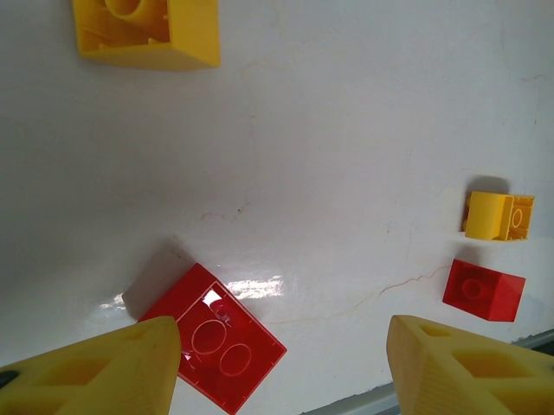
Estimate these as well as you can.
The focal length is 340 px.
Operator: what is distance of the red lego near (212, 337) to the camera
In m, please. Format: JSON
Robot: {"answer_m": 0.117}
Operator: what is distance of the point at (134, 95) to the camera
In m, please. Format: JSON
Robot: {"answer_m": 0.114}
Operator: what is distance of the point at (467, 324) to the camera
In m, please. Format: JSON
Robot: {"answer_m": 0.261}
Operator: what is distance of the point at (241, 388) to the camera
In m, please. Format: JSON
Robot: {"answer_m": 0.127}
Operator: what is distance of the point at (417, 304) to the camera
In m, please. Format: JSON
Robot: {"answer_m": 0.221}
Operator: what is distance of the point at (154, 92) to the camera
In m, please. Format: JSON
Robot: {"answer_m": 0.117}
